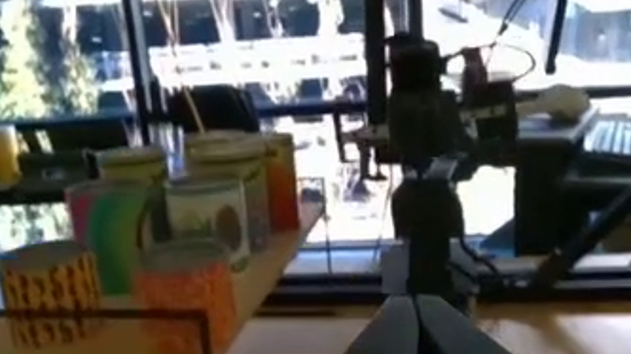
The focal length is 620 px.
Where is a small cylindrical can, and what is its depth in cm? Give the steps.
Location: (279, 141)
Edges: (278, 132), (285, 229)
Apparent size = sqrt((285 - 278)^2 + (229 - 132)^2) = 97 px
True size: about 10.1 cm
Depth = focal length * true size / apparent size = 620 * 10.1 / 97 = 64.6 cm
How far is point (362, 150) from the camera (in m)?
0.648
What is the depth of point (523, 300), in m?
0.793
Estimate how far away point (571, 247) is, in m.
0.791
